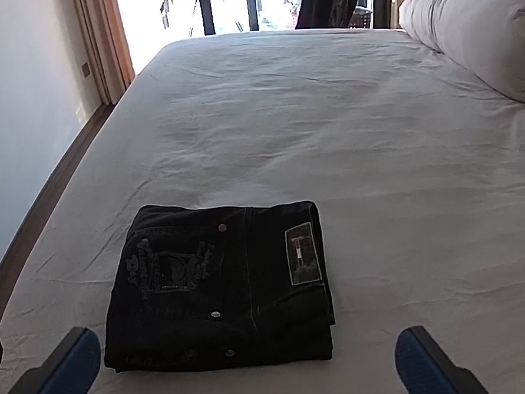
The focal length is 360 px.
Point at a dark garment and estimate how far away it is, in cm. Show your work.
Position in the image: (214, 289)
Endpoints: (113, 289), (327, 284)
Span in pixels = √((327 − 113)² + (289 − 284)²) = 214 px
True span ≈ 24.7 cm
Depth = focal length × true span / span in pixels = 360 × 24.7 / 214 = 41.6 cm
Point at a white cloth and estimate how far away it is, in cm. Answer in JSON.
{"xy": [518, 30], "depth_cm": 67.1}
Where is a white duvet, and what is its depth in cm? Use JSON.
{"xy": [479, 217], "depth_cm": 49.6}
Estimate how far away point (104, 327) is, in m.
0.410
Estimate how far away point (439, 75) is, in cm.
96.7
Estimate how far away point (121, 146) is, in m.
0.739
